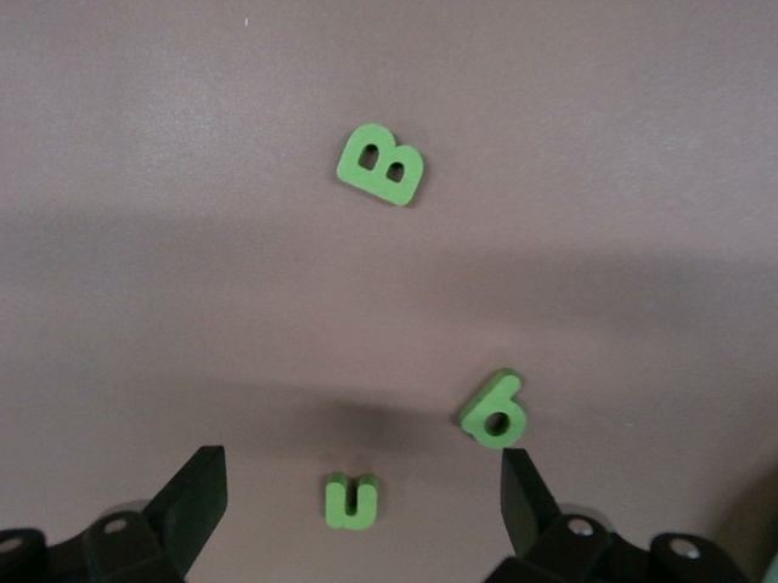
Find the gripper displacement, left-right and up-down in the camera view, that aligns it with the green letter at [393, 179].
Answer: You'd go 0.4 inches right and 4.2 inches up.
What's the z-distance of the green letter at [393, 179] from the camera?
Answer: The camera is 7.4 inches from the green letter at [393, 179].
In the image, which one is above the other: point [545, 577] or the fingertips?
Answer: In the image, the fingertips are above point [545, 577].
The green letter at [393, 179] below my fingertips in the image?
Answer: No.
